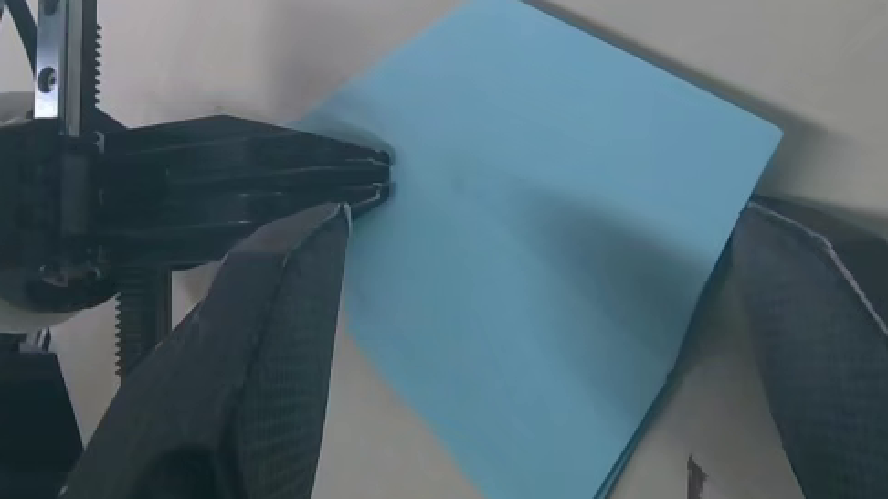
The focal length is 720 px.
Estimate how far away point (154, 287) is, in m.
0.18
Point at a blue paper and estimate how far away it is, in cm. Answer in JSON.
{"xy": [527, 276], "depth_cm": 12.5}
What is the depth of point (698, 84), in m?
0.11
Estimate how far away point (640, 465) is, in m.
0.10
